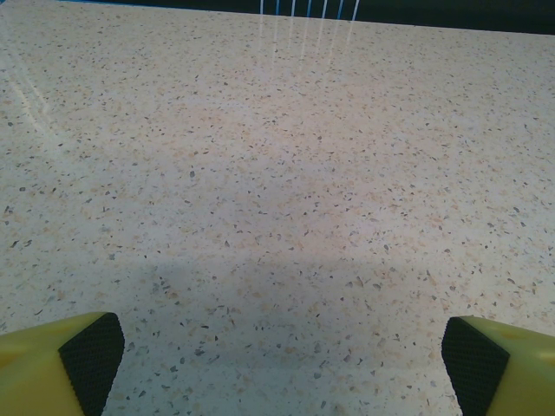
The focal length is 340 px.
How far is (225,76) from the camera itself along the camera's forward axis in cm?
29.1

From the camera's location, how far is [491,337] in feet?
0.245

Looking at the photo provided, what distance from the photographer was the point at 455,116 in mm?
278

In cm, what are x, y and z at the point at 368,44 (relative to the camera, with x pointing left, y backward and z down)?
(-9.5, -34.6, -16.8)

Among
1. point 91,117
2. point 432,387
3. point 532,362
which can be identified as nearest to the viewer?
point 532,362

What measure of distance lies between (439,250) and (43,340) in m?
0.189

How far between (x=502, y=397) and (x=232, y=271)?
0.128 m

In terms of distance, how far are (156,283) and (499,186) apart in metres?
0.228

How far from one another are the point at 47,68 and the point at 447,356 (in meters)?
0.343

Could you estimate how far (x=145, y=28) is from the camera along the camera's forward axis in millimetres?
335

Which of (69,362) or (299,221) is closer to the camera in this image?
(69,362)

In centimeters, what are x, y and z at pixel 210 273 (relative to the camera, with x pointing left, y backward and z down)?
(3.5, -17.5, 3.4)

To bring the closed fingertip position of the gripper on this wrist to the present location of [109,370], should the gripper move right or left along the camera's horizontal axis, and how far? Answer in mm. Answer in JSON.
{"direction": "left", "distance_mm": 46}

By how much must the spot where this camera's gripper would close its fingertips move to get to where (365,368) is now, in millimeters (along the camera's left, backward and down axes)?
(-38, -58, 39)

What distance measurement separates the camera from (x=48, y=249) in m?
0.177

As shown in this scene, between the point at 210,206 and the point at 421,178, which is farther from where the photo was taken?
the point at 421,178

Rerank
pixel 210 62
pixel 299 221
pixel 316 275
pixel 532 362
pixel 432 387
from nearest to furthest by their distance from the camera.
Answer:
pixel 532 362, pixel 432 387, pixel 316 275, pixel 299 221, pixel 210 62

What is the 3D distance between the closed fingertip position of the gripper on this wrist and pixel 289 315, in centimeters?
7.4

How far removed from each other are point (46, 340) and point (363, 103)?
267 millimetres

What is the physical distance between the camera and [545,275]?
18.9 cm

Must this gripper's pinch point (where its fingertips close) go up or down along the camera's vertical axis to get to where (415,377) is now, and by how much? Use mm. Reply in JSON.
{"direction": "down", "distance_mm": 42}

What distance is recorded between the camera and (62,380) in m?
0.071

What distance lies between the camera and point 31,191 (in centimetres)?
20.0

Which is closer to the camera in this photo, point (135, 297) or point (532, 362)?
point (532, 362)

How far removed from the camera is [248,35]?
341mm

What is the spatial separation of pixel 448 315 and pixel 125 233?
17.7cm

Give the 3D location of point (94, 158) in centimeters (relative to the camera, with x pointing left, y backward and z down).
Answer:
(12.0, -22.0, -3.2)
